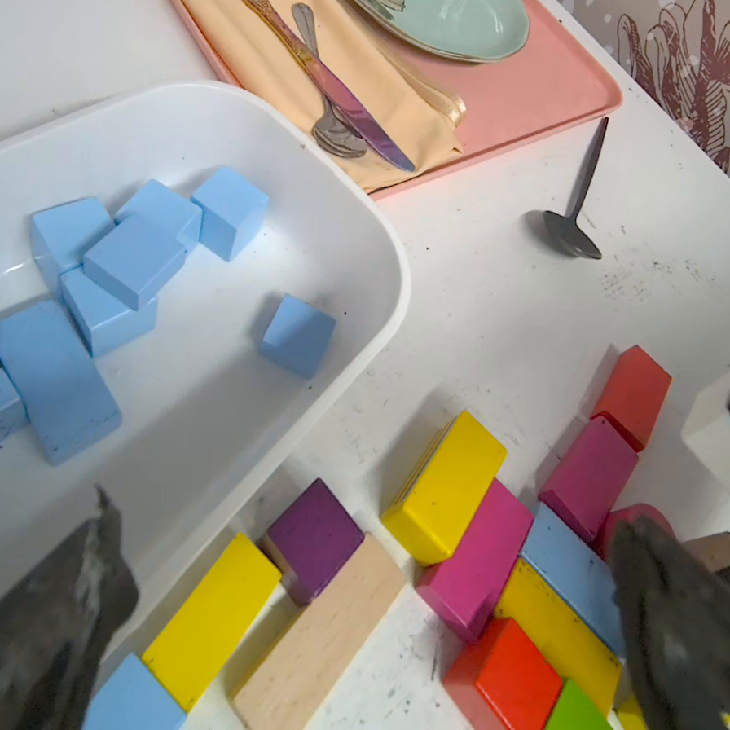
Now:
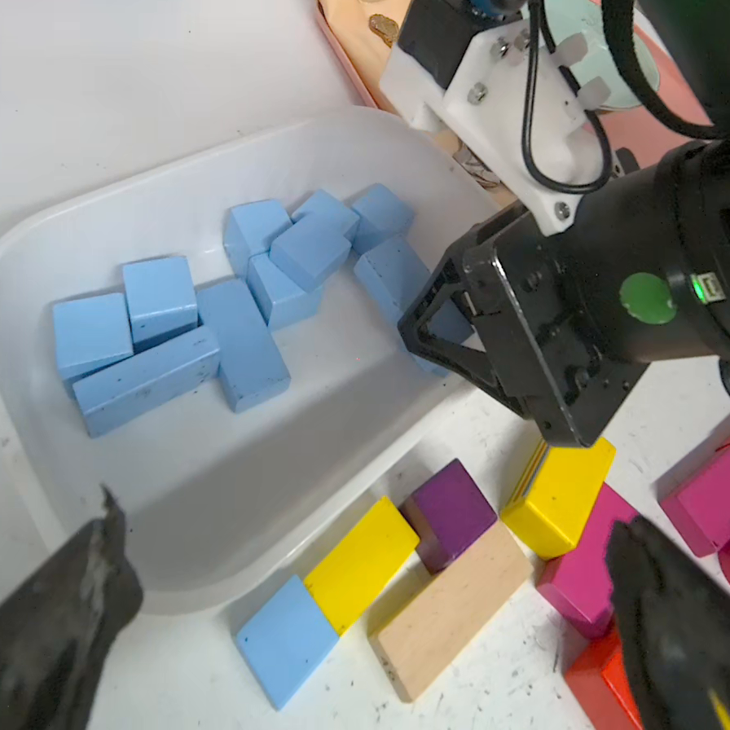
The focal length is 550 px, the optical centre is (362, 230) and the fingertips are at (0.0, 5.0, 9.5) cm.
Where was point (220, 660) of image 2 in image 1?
out of view
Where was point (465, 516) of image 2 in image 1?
[330, 541]
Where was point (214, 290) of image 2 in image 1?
[16, 319]
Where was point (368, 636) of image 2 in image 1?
[227, 697]
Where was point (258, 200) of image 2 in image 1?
[71, 200]
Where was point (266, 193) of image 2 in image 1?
[82, 190]
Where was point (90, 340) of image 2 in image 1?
out of view
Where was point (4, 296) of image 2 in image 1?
out of view
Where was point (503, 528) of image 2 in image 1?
[379, 539]
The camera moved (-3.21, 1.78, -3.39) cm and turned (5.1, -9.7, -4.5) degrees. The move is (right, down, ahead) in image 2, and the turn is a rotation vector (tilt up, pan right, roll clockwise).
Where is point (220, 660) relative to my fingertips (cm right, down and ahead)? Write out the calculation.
In image 1: out of view, so can't triangulate
Estimated depth ≈ 21.2 cm
Right of the camera ≈ -5.5 cm
Down from the camera ≈ 15.6 cm
Offset = (right, down, depth) - fingertips = (-5.5, 15.6, 21.2) - (0.0, 5.0, 9.5) = (-5.5, 10.6, 11.7) cm
Between the fingers? no
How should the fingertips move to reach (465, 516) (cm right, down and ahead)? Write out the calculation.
In image 1: (330, 541)
Lens distortion: small
Corrected for the turn = (330, 541) rotated by (-5.1, 9.7, 4.5) degrees = (396, 609)
Shift in y = 609 - 516 = 93 px
Pixels from centre = 609 - 230 = 379 px
Depth = (focal length · move down - pixels from centre · move ahead) / shift = (550 · 1.78 - 379 · (-3.39)) / 93 = (979 - (-1284.81)) / 93 = 2263.81 / 93 = 24.3 cm
Right of the camera ≈ 4.6 cm
Down from the camera ≈ 11.9 cm
Offset = (right, down, depth) - fingertips = (4.6, 11.9, 24.3) - (0.0, 5.0, 9.5) = (4.6, 6.9, 14.8) cm
Between the fingers? no
